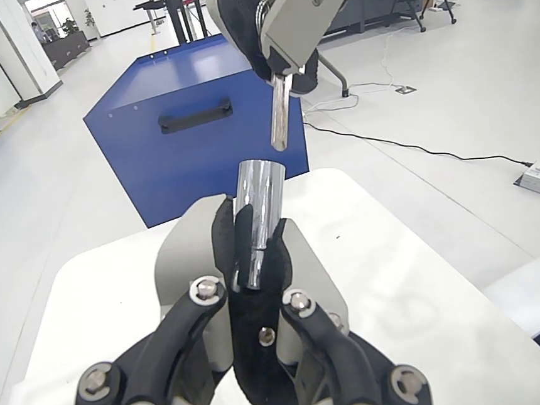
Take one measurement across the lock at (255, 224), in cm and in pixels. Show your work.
True span ≈ 5.2 cm
Edge pixels: (249, 287), (262, 159)
Span in the image = sqrt((262 - 249)^2 + (287 - 159)^2) = 129 px
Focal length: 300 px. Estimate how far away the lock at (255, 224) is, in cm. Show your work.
Depth = focal length * true span / span in the image = 300 * 5.2 / 129 = 12.1 cm
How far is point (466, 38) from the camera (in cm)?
301.4
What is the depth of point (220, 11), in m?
0.119
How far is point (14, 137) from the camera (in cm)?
383.5
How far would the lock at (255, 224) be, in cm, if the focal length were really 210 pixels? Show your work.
Depth = focal length * true span / span in the image = 210 * 5.2 / 129 = 8.5 cm
